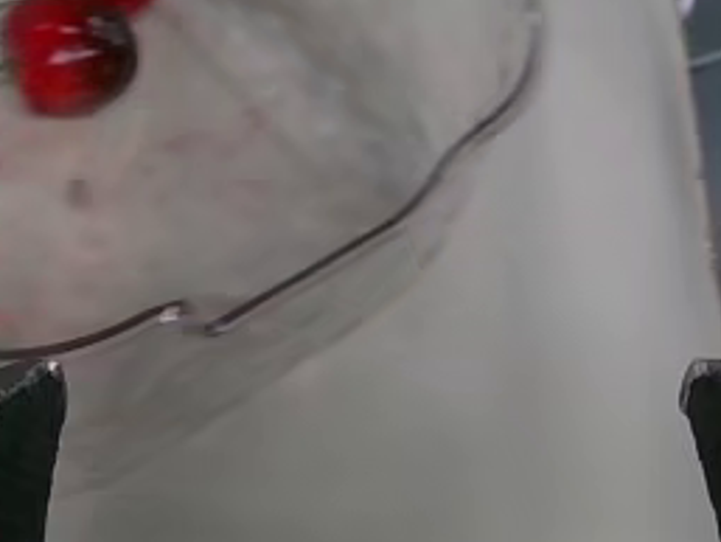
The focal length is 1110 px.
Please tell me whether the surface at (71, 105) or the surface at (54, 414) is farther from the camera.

the surface at (71, 105)

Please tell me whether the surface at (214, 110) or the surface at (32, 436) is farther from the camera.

the surface at (214, 110)

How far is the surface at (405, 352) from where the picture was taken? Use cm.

26 centimeters

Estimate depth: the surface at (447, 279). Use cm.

27 centimeters

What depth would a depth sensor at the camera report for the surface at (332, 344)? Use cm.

25 centimeters

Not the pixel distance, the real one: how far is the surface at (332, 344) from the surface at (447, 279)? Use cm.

4 centimeters

